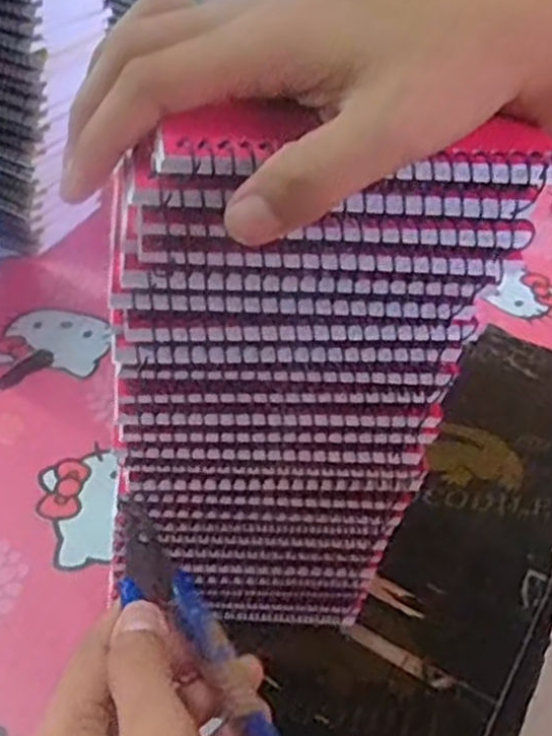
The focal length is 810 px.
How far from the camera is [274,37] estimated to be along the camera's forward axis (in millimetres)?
241

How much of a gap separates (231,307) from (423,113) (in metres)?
0.091

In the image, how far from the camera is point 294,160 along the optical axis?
0.225 metres

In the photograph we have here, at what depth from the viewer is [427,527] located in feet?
1.657

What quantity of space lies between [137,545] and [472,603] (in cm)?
23.1

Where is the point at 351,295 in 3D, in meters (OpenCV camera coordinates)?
(0.026, -0.026, 0.287)

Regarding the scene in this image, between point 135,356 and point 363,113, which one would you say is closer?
point 363,113

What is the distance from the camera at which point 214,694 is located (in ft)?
1.084

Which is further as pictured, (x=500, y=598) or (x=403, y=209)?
(x=500, y=598)

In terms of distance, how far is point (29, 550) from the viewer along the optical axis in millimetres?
457

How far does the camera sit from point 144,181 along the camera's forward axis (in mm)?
245

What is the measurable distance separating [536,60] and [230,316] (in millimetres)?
126

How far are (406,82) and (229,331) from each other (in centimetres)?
10.4

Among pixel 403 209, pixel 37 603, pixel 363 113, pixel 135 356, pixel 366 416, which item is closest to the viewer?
pixel 363 113

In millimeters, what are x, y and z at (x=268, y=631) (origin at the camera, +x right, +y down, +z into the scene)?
(-5, 139, 433)

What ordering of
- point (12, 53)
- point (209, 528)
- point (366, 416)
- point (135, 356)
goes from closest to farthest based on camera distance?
1. point (135, 356)
2. point (366, 416)
3. point (209, 528)
4. point (12, 53)

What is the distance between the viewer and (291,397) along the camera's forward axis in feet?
1.049

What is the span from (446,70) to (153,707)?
0.721ft

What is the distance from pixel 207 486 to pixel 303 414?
0.198 ft

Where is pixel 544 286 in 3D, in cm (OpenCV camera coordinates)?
(23.0, -7.1, 71.6)

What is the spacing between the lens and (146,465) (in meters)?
0.341

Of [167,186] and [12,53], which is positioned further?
[12,53]

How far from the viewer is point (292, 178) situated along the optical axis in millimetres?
226
